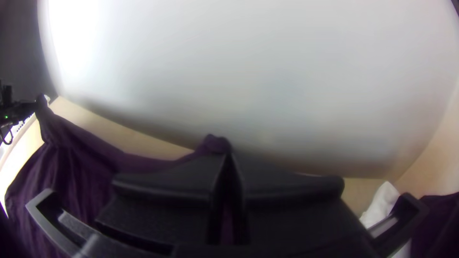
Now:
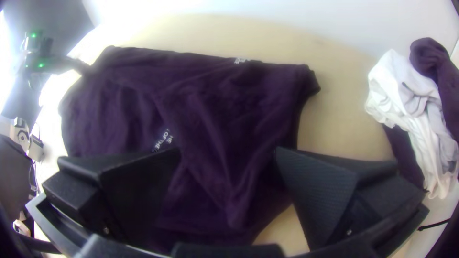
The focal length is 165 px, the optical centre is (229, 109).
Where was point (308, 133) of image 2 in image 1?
out of view
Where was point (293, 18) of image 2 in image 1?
[236, 130]
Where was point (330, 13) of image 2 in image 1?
[292, 120]
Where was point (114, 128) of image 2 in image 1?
out of view
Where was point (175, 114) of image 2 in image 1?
out of view
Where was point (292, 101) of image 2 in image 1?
out of view
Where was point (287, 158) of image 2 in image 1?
on the gripper
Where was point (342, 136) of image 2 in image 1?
out of view
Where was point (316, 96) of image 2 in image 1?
out of view
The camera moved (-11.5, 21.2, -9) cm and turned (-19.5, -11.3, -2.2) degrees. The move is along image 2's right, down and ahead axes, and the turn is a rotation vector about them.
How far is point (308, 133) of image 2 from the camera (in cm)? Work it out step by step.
Match in image 1: out of view, so can't triangulate
Depth by eye: about 22.0 cm
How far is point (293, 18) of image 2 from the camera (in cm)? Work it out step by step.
Match in image 1: (236, 130)
Lens distortion: too large to triangulate
Depth by eye: about 43.0 cm
